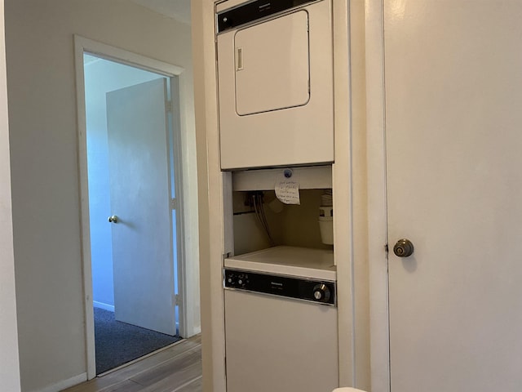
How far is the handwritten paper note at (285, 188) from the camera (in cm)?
158.8
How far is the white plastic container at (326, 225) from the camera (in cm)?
172.3
